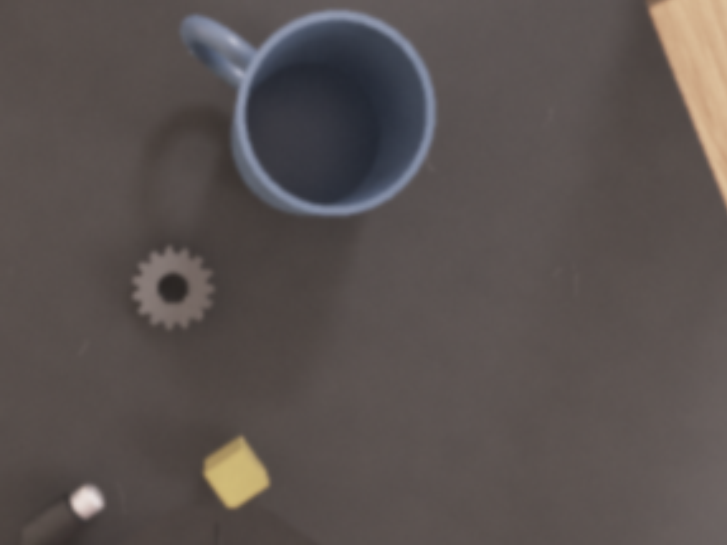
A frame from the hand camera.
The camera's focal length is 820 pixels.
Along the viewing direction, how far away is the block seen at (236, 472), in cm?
41.0 cm
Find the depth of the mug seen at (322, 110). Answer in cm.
42.5 cm
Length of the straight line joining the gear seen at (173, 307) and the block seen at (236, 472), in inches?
3.6 in
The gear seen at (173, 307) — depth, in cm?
41.2 cm
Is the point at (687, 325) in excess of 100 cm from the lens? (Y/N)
N
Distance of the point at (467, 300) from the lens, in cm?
45.0 cm
